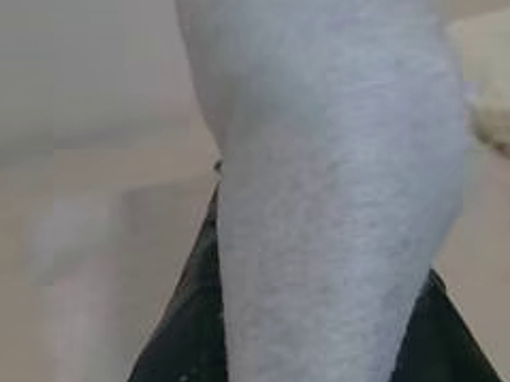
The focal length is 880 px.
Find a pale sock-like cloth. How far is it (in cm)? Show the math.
Pixel: (325, 73)
Edges: (220, 233), (457, 208)
Size in pixels = √((457 − 220)² + (233 − 208)²) = 238 px
Real size ≈ 1.9 cm
Distance from the camera = focal length × real size / size in pixels = 880 × 1.9 / 238 = 7.0 cm
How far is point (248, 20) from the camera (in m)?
0.09
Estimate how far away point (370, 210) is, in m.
0.07
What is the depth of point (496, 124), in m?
0.84
